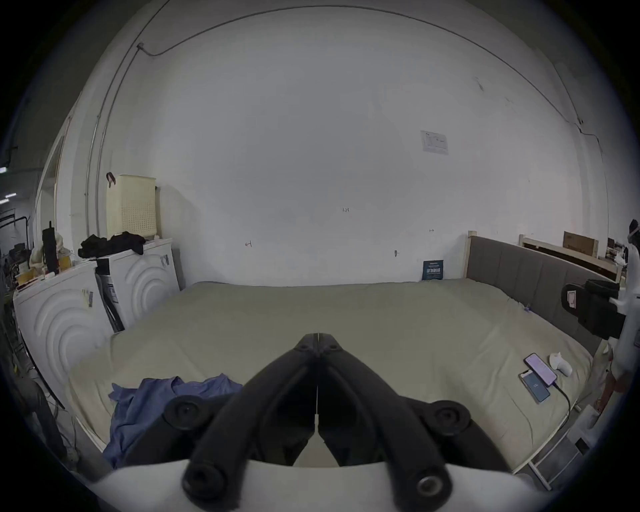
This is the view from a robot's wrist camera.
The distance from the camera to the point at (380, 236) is one hundred seventeen centimetres.
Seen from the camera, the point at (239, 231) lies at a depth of one hundred eighteen centimetres.
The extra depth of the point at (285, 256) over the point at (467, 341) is seventy centimetres.
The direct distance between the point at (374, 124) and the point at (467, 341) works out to one hundred thirty centimetres.
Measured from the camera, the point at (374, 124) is one hundred one centimetres away.
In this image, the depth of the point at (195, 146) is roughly one hundred four centimetres.
